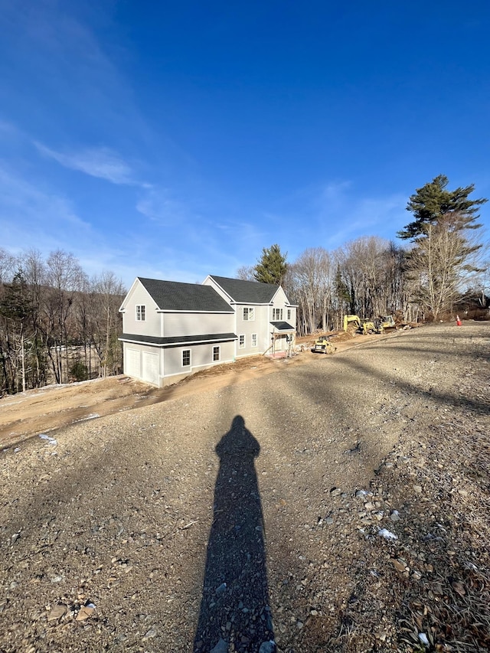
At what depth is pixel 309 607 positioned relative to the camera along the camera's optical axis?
2789 millimetres

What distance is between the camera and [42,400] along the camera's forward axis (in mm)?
16859

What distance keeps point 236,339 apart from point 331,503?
19960 mm

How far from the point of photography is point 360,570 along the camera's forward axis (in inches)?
121

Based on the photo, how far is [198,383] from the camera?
17.3m

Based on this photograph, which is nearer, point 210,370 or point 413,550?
point 413,550

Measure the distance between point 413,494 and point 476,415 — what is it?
145 inches

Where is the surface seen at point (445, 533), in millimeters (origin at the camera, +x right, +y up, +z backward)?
(2578, -2652, -3416)

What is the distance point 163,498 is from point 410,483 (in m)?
4.32

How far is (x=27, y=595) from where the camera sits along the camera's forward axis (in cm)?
323

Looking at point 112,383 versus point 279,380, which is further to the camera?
point 112,383

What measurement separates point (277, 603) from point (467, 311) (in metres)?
42.7

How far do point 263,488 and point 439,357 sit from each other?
38.8 feet

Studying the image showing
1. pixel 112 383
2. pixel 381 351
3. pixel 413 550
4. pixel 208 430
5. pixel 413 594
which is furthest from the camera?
pixel 112 383

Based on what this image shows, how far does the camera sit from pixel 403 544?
333 cm

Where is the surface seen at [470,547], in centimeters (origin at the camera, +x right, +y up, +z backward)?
(269, -264, -317)

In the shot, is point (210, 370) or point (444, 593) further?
point (210, 370)

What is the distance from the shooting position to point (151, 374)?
64.8ft

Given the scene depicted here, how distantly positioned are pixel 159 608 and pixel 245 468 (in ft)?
9.52

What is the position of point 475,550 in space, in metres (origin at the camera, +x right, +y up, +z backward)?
(2.71, -2.64, -3.13)

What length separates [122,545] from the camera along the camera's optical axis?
152 inches

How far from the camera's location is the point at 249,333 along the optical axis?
26031 millimetres

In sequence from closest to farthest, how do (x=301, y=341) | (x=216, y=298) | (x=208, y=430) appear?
(x=208, y=430)
(x=216, y=298)
(x=301, y=341)
